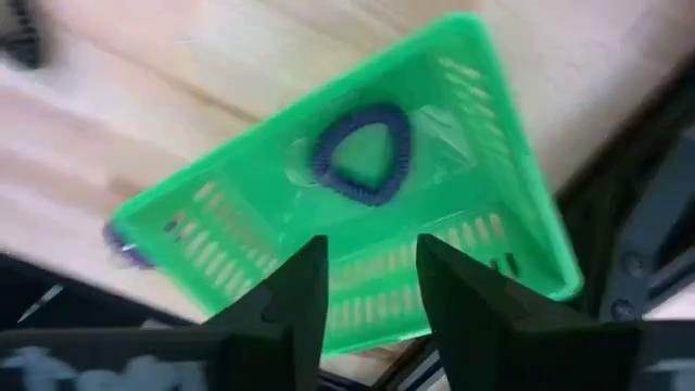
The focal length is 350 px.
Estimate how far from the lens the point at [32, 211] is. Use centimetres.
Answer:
23 cm
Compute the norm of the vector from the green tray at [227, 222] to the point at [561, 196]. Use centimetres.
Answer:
17 cm
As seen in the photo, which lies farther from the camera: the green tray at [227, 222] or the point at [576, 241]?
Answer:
the green tray at [227, 222]
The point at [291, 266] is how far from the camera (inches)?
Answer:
3 in
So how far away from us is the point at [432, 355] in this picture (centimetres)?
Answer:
24 cm
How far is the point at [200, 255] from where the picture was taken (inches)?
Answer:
7 in
